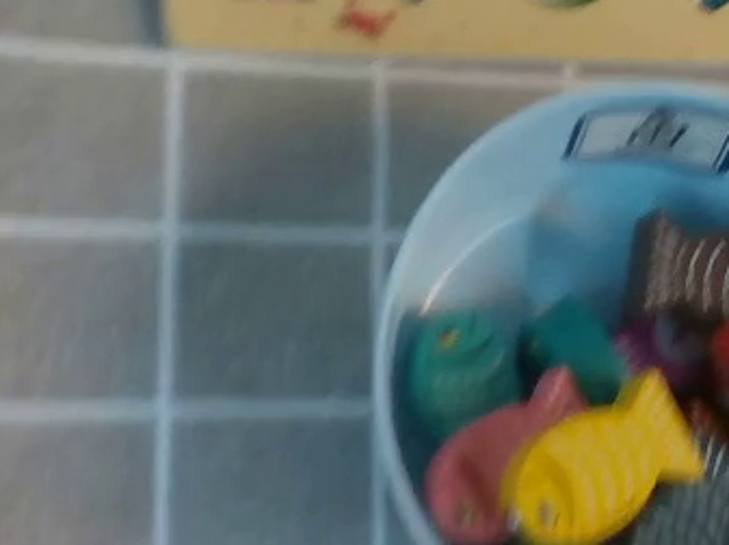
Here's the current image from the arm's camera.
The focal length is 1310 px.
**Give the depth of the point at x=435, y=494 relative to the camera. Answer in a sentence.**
Measured from the camera, the point at x=435, y=494 is 28.5 cm away.

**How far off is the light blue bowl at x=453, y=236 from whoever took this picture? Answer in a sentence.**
The light blue bowl at x=453, y=236 lies at roughly 29.8 cm from the camera.

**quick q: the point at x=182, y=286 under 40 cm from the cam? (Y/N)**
Y

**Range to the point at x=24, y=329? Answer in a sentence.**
The depth of the point at x=24, y=329 is 30.6 cm.

